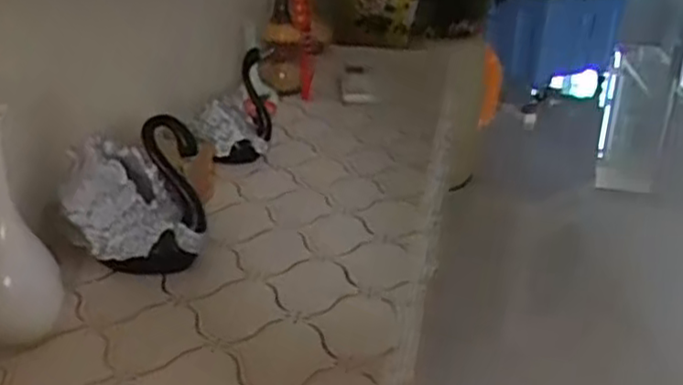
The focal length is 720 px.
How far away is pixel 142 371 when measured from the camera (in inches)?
20.71

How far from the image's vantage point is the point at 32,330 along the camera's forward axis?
53.8 centimetres

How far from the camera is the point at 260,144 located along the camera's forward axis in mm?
910

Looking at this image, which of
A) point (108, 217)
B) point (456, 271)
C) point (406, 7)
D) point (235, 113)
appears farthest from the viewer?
point (406, 7)

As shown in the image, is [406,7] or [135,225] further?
[406,7]

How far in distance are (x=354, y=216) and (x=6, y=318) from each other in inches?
14.22

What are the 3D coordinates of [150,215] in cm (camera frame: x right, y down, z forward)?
(-17.1, 2.1, 64.4)

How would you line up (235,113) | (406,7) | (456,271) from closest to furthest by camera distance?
(235,113) → (456,271) → (406,7)

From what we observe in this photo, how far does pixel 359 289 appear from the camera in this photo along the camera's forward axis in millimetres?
647

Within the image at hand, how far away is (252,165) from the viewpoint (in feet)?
2.969

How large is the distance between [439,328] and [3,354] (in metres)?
1.024

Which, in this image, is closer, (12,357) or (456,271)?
(12,357)

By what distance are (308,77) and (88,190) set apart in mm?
642

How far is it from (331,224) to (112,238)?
23.0 cm

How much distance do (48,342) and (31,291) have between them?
0.054 m

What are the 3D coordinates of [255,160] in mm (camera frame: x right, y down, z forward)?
(-109, -40, 919)

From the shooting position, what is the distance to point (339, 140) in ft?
3.353

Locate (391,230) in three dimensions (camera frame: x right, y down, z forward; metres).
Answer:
(0.054, 0.041, 0.780)

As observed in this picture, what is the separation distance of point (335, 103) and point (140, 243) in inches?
22.29

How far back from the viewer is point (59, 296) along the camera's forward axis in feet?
1.778

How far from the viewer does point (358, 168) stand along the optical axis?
3.160 feet

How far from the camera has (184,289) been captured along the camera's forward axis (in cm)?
63.2

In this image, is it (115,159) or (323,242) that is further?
(323,242)
